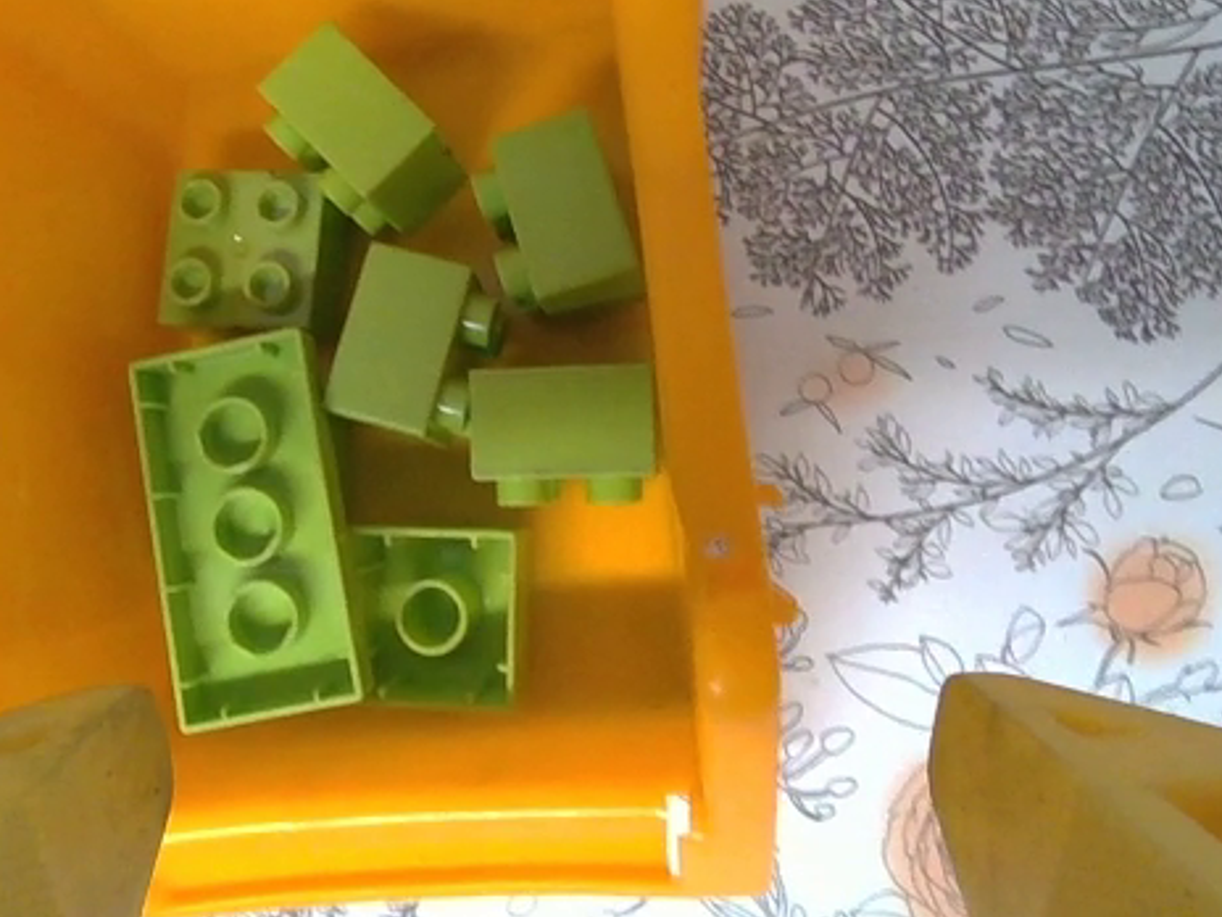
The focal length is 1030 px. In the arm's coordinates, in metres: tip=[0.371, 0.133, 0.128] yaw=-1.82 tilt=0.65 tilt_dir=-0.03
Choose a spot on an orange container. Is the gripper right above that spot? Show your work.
Orange container: at (720, 496)
Going straight down, the gripper lands at: (638, 624)
Offset right in the picture ≈ 0.017 m
Offset up in the picture ≈ 0.022 m
Picture right, in the arm's axes = (cos(yaw), sin(yaw)) = (cos(-1.82), sin(-1.82)) = (-0.247, -0.969)
Picture up, in the arm's axes = (-sin(yaw), cos(yaw)) = (0.969, -0.247)
Move = offset right × picture right + offset up × picture up = 0.017 × (-0.247, -0.969) + 0.022 × (0.969, -0.247) = (0.017, -0.022) m
New position = tip + move = (0.371, 0.133) + (0.017, -0.022) = (0.388, 0.111) m
Length of the move = √(0.017² + (-0.022)²) = 0.028 m
Lined up (within 0.02 m)? 0.028 ≥ 0.02, so no
